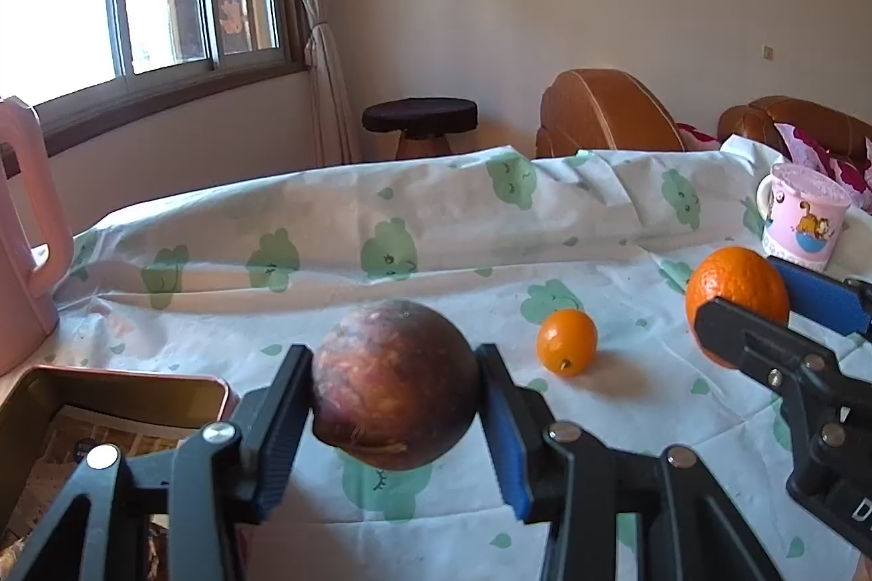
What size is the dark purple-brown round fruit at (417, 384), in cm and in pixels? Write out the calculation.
Actual span ≈ 4.2 cm
Endpoints: (313, 384), (479, 384)
Span in the image = 479 - 313 = 166 px
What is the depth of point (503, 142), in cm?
236.4
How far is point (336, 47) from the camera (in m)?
2.273
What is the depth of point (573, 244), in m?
0.312
